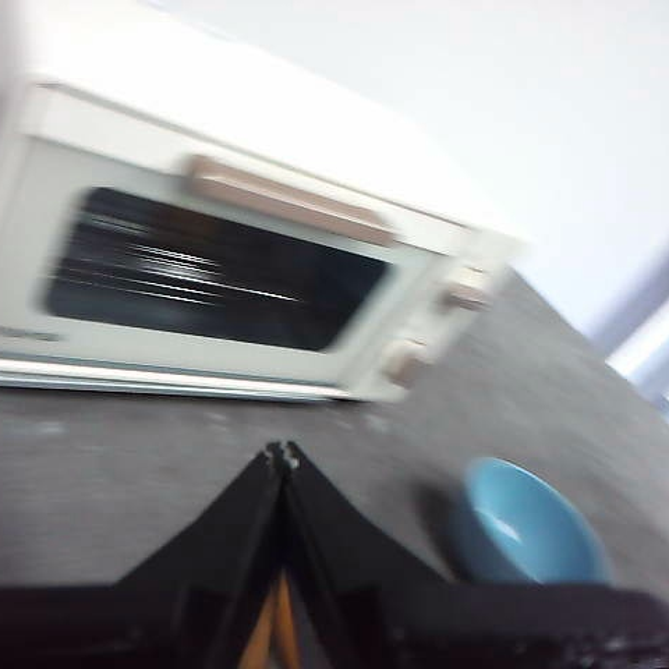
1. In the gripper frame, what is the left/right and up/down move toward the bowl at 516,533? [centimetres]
18.8 right, 25.7 down
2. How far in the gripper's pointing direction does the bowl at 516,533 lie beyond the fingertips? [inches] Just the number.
12.5
